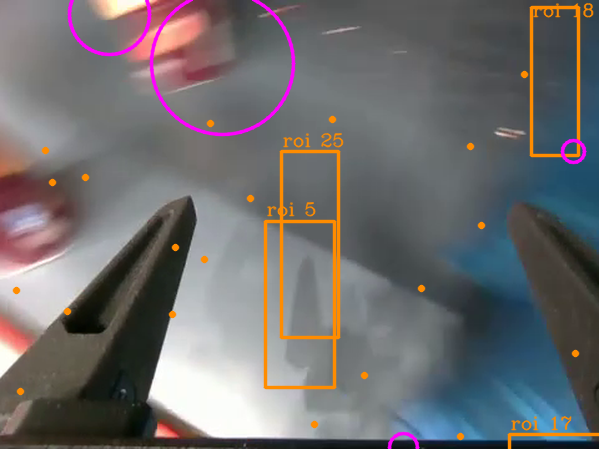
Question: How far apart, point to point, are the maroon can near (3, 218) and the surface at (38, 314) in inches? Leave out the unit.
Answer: 2.7

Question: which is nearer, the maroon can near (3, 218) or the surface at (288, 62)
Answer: maroon can near (3, 218)

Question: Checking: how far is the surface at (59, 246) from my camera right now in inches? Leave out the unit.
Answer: 11.7

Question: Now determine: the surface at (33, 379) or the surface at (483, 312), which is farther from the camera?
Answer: surface at (483, 312)

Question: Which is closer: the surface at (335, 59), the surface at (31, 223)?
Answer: surface at (31, 223)

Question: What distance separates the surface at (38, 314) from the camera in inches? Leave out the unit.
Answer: 11.0

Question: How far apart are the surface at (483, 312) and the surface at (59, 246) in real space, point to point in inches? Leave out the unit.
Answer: 11.7

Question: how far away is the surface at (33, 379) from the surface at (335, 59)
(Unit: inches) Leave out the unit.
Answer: 13.4

